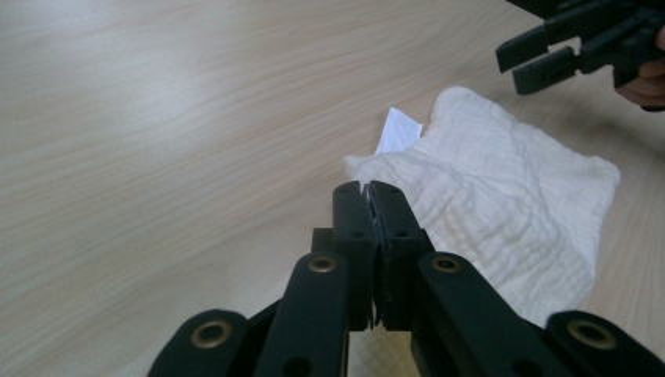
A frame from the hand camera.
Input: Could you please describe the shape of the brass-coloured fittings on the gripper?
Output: They are round and ring-shaped.
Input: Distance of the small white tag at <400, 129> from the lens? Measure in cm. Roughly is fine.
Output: 26 centimeters
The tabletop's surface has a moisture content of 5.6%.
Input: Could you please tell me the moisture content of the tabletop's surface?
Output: The moisture content of the tabletop's surface is 5.6%.
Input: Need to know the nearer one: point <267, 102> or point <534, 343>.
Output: point <534, 343>
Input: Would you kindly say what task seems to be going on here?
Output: The grippers seem to be handling or folding a cloth on a table.
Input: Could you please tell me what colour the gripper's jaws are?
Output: Black
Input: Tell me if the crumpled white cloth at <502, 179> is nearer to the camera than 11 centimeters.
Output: no
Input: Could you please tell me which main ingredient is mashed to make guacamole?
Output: Avocado
